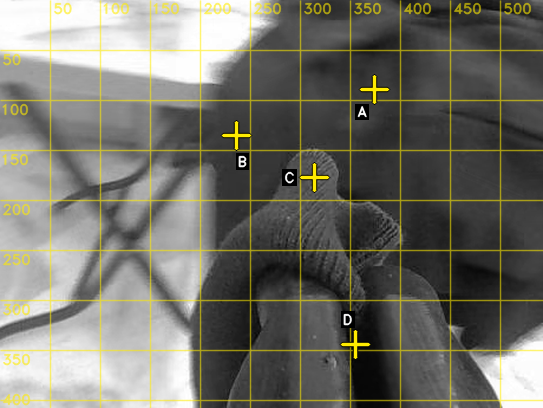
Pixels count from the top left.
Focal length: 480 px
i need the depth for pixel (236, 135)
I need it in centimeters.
Approx. 27.5cm.
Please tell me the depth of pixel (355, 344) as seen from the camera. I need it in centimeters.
Approx. 7.3cm.
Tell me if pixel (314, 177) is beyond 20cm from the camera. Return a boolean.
False
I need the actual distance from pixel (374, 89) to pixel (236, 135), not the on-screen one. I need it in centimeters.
Approx. 8.0cm.
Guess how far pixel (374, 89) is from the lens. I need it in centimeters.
Approx. 25.8cm.
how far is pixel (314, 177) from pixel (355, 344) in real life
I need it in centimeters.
Approx. 4.0cm.
